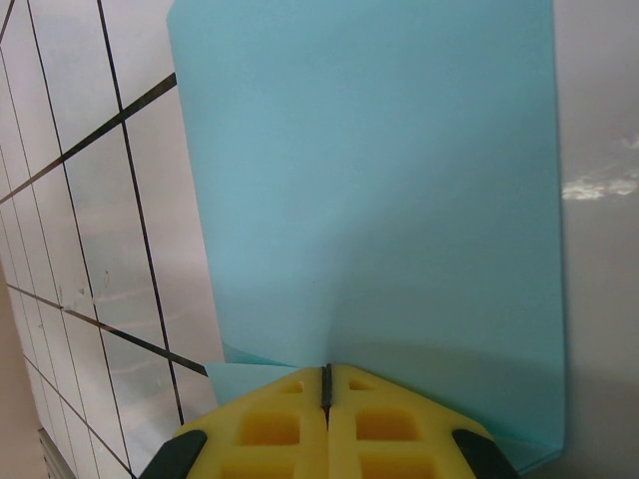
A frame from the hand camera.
- Which one's nearer, the point at (184,193) or the point at (489,332)?
- The point at (489,332) is closer to the camera.
- How far from the camera would you say the point at (30,323) is, in cm? Round it.
- 44 cm.
- What is the distance between the camera and the point at (269,350), in cm? Round it.
- Roughly 11 cm.
- Looking at this photo, what's the depth of the point at (49,262), in cm? Round it.
- Looks like 31 cm.
- What's the distance from my viewpoint to the point at (40,422), in cm? Round it.
- Close to 57 cm.
